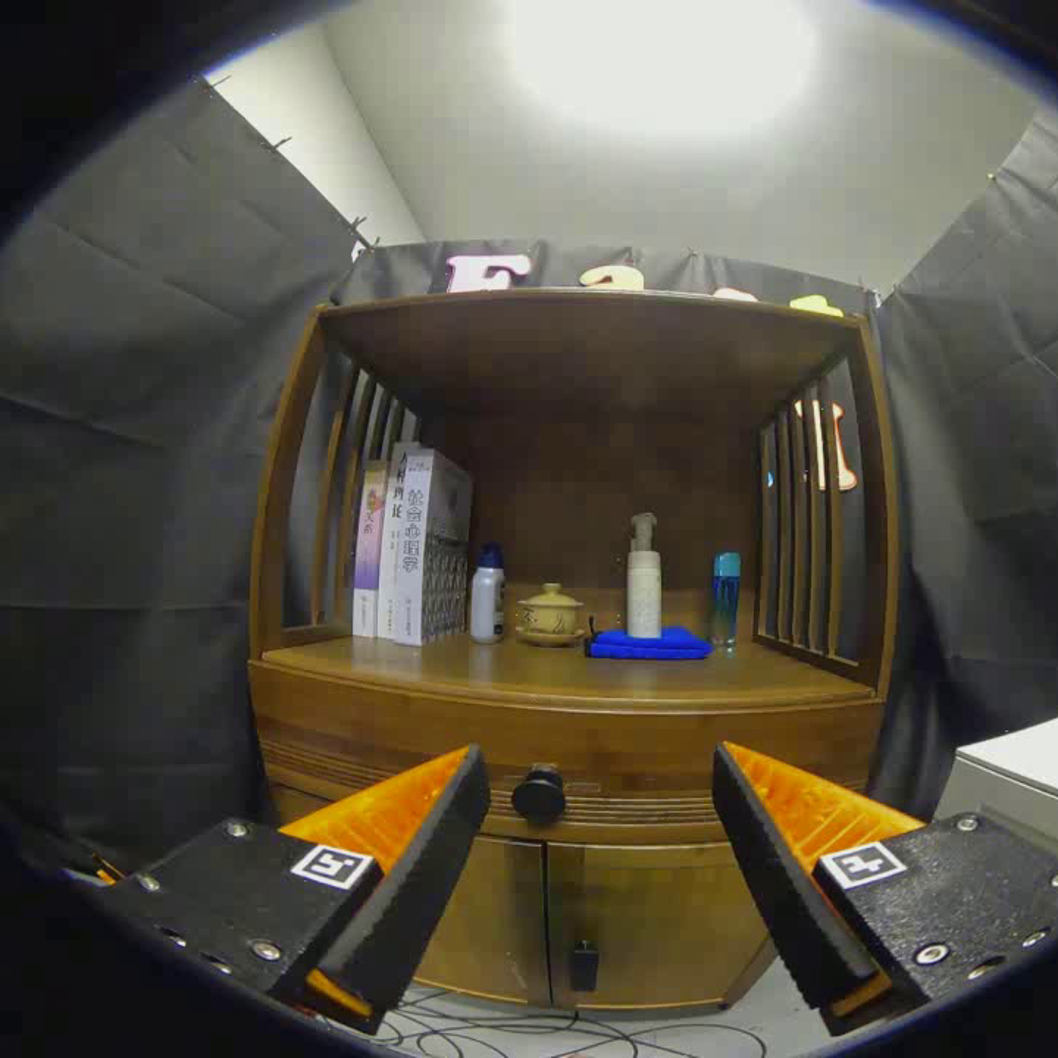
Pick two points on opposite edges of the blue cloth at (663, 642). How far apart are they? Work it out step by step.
Real size ≈ 13.3 cm
Edges: (589, 642), (709, 642)
Apparent size = 709 − 589 = 120 px
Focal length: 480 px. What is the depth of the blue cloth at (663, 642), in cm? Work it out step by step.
Depth = focal length × real size / apparent size = 480 × 13.3 / 120 = 53.2 cm
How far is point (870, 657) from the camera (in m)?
0.35
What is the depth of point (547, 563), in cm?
69.8
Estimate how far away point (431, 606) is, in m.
0.53
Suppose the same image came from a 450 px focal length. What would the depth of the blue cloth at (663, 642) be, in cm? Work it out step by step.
Depth = focal length × real size / apparent size = 450 × 13.3 / 120 = 49.9 cm
